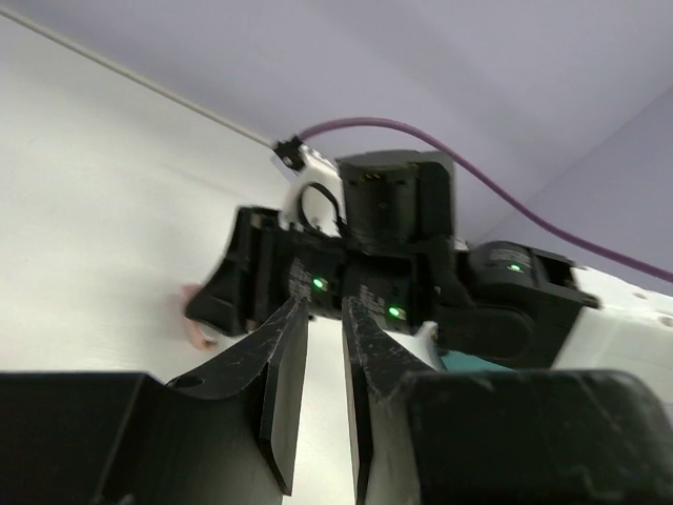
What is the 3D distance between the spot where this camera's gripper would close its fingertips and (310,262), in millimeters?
151

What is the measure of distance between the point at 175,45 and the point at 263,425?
0.625 meters

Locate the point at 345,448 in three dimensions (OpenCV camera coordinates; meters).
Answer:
(0.006, 0.185, 0.398)

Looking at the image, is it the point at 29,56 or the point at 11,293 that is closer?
the point at 11,293

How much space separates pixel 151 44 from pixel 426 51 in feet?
1.331

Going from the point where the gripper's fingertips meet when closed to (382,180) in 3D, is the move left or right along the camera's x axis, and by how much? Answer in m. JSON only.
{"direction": "right", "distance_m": 0.031}

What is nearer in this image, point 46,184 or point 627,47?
point 46,184

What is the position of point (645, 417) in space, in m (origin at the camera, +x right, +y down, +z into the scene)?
(0.024, 0.012, 0.032)

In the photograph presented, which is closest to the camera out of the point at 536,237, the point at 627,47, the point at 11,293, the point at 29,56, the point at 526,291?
the point at 526,291

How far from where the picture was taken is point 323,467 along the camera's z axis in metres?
0.370

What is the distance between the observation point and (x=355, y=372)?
0.080 m

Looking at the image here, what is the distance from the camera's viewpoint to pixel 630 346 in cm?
23.3

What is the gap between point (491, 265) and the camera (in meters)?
0.257

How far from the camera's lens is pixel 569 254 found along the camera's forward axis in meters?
0.870

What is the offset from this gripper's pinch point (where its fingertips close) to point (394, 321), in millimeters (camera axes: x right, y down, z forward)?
(42, 24, 116)

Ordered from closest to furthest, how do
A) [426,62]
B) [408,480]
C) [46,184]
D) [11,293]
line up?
[408,480], [11,293], [46,184], [426,62]

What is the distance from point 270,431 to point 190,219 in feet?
1.375

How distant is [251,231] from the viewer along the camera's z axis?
303mm

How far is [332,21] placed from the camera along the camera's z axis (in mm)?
584

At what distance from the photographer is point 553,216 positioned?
918 mm

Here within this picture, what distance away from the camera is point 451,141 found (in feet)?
2.609

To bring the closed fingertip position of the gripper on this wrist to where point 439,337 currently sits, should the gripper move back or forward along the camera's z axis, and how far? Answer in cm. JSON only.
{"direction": "forward", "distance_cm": 10.2}

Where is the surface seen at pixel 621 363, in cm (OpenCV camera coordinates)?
(16.5, 6.1, 23.7)

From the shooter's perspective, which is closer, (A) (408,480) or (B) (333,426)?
(A) (408,480)

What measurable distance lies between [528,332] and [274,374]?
0.641 ft

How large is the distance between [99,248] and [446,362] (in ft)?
1.490

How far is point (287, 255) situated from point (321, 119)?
45.5 centimetres
